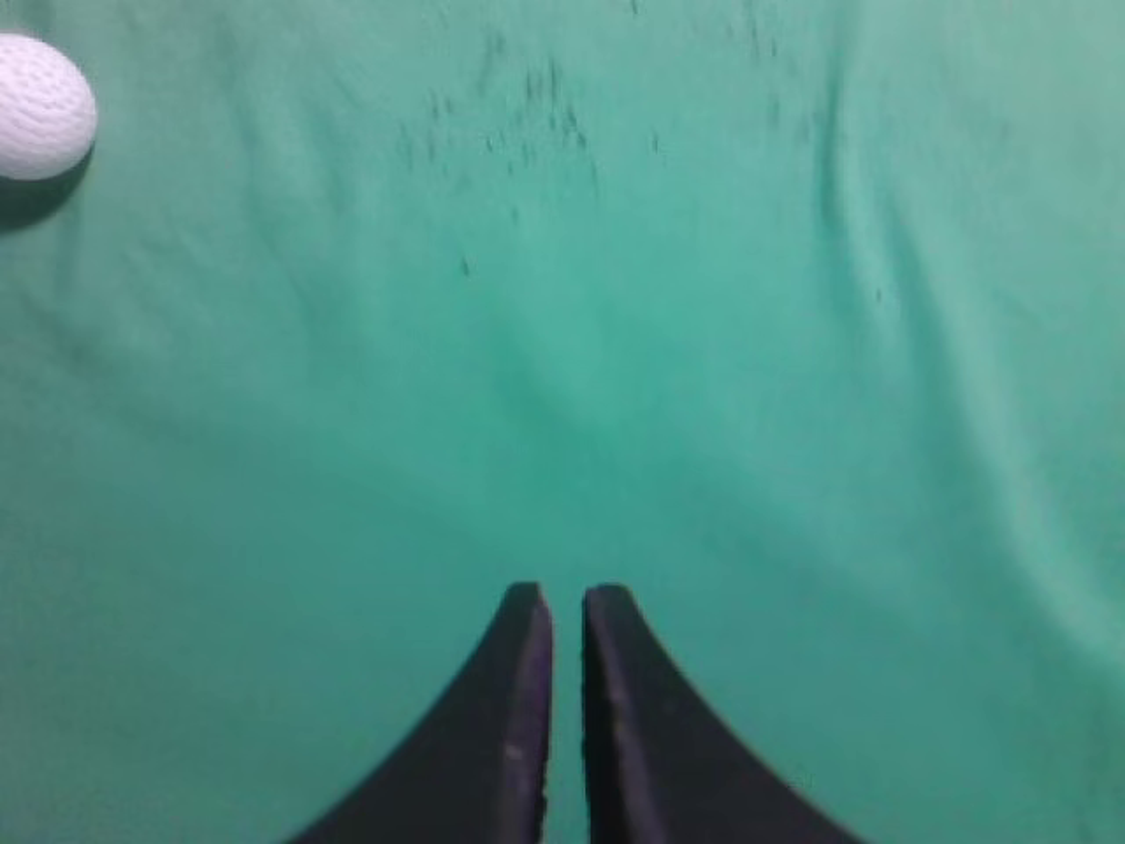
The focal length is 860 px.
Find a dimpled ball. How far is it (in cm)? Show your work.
Location: (48, 109)
Opposite edges: (48, 46), (48, 178)
Apparent size = 178 - 46 = 132 px
Real size ~ 3.9 cm
Distance = focal length * real size / apparent size = 860 * 3.9 / 132 = 25.4 cm
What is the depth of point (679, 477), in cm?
25.0
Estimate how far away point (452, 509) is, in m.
0.255
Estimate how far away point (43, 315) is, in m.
0.272
